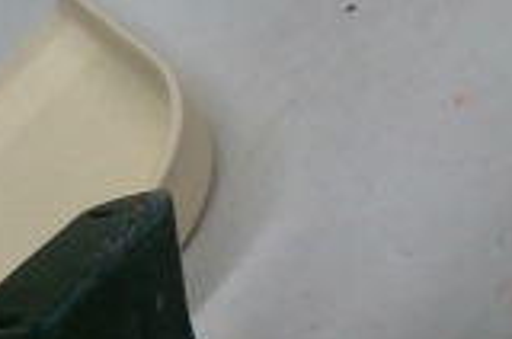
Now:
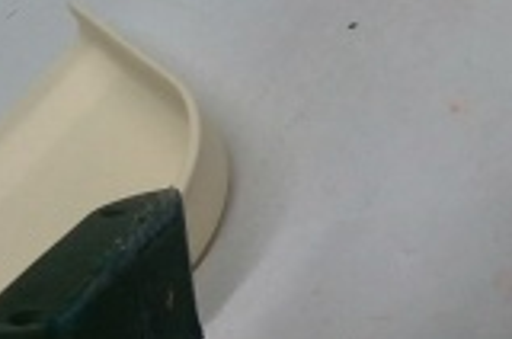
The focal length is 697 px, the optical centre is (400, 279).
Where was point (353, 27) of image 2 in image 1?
[351, 10]
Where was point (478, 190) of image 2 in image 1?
[482, 189]
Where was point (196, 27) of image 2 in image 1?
[183, 4]
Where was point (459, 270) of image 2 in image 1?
[459, 275]
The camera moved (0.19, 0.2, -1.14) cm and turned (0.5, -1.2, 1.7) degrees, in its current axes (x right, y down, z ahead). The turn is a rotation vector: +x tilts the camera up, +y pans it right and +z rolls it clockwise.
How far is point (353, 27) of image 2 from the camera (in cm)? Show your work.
In image 1: (351, 10)
Lens distortion: small
Corrected for the turn = (351, 10) rotated by (-0.5, 1.2, -1.7) degrees = (358, 19)
Shift in y = 19 − 27 = -8 px, too small to triangulate
Estimated depth ≈ 18.6 cm
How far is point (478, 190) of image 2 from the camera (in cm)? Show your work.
In image 1: (482, 189)
Lens distortion: small
Corrected for the turn = (482, 189) rotated by (-0.5, 1.2, -1.7) degrees = (494, 192)
Shift in x = 494 − 478 = 16 px
Pixels from centre = 494 − 400 = 94 px
Depth = (focal length × move right − pixels from centre × move ahead) ÷ shift = (697 × 0.19 − 94 × (-1.14)) ÷ 16 = (132.43 − (-107.16)) ÷ 16 = 239.59 ÷ 16 = 15.0 cm
